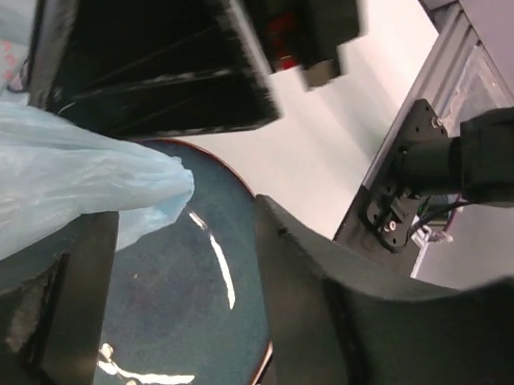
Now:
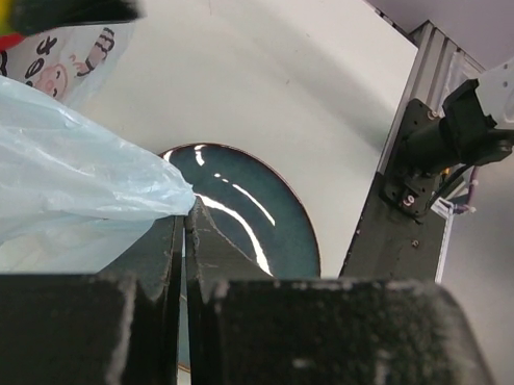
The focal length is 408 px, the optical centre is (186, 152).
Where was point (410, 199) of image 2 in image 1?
[392, 225]
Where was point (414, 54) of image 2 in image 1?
[433, 41]
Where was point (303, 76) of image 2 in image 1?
hidden
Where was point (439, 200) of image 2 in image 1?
[419, 224]
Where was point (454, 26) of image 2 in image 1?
[484, 14]
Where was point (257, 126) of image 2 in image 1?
hidden
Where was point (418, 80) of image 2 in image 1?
[430, 75]
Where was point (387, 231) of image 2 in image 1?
[358, 259]
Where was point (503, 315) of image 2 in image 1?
hidden
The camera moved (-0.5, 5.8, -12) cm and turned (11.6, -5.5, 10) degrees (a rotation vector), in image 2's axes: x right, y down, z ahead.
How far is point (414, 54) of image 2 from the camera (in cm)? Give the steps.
Match in image 1: (433, 41)
Lens distortion: small
Corrected for the turn = (433, 41) rotated by (-11.6, 5.5, -10) degrees = (460, 77)
Parallax in x = 460 - 414 = 46 px
Pixels from centre = 460 - 186 = 274 px
Depth = (focal length * move right - pixels from centre * move ahead) / parallax = (408 * (-0.5) - 274 * (-12)) / 46 = (-204 - (-3288)) / 46 = 3084 / 46 = 67.0 cm
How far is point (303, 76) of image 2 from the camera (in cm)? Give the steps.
Match in image 1: hidden, so can't triangulate
Depth by eye ≈ 54.8 cm
